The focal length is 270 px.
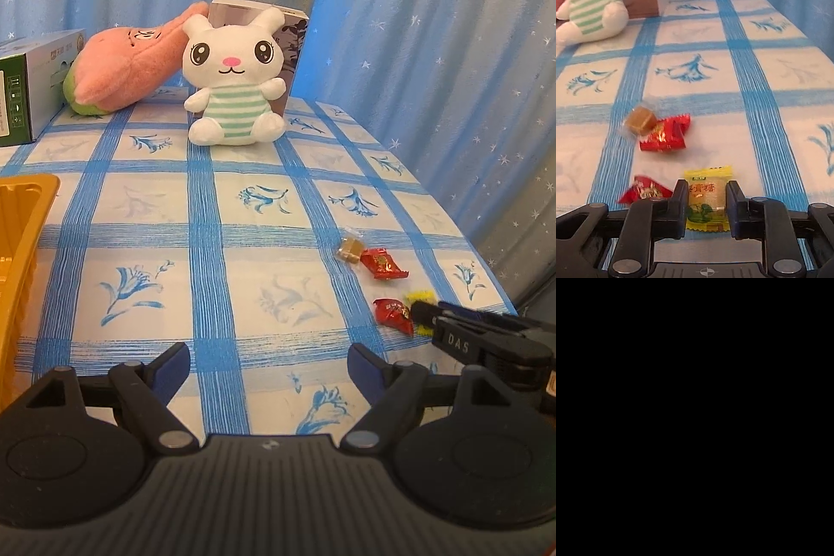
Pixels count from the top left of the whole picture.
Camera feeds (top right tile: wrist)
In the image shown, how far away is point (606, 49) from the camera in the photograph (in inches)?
13.27

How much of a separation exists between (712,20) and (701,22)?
1.7 centimetres

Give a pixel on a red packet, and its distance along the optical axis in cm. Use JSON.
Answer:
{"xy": [667, 135], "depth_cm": 19.8}

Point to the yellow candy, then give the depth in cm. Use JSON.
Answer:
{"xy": [708, 198], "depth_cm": 13.7}

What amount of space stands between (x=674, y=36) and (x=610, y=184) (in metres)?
0.231

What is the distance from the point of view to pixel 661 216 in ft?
0.312

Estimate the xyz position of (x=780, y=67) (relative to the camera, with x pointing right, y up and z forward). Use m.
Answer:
(0.091, 0.075, 0.275)

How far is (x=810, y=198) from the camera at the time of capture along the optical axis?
169 mm

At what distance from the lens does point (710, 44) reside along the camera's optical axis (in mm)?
323

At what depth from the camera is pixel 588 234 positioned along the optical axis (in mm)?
71

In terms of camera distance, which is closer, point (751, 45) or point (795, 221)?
point (795, 221)

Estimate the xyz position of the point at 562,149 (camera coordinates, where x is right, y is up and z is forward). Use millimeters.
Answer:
(-114, -10, 218)

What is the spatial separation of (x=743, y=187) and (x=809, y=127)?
81 mm

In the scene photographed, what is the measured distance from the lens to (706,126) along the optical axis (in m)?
0.224

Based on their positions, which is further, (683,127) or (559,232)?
(683,127)

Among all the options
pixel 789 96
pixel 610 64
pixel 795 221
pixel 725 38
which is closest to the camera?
pixel 795 221

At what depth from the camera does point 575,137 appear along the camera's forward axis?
0.741 feet

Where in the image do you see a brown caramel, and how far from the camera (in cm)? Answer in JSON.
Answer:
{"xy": [641, 120], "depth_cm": 22.2}

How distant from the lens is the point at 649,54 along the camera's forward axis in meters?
0.314

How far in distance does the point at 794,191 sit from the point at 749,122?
0.072m
